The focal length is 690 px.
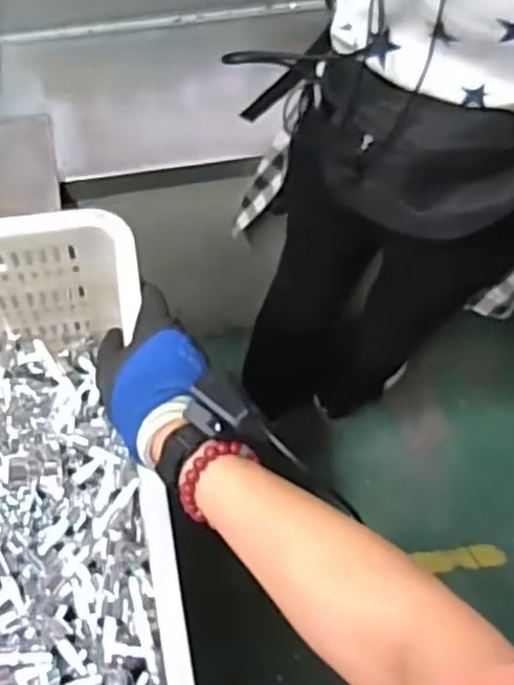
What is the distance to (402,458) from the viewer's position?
5.354 feet

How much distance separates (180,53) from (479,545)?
1171mm

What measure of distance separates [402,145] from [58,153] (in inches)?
21.67

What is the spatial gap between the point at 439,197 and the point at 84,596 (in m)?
0.561

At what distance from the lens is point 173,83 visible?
1.230 meters

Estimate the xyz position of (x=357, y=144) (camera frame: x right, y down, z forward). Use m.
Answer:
(0.099, -0.206, 0.740)

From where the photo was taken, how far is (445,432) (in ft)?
5.369

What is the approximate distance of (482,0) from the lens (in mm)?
608

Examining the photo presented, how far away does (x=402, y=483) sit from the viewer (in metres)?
1.609

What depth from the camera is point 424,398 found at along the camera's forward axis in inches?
65.27

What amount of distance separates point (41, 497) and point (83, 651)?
161 millimetres

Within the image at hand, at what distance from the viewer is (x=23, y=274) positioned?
68.1 cm

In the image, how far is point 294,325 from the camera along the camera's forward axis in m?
1.288

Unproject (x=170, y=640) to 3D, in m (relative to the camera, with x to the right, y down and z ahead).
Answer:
(-0.066, 0.220, 0.496)

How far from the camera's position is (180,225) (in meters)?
1.450

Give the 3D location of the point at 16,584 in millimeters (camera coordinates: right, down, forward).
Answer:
(-242, 241, 652)
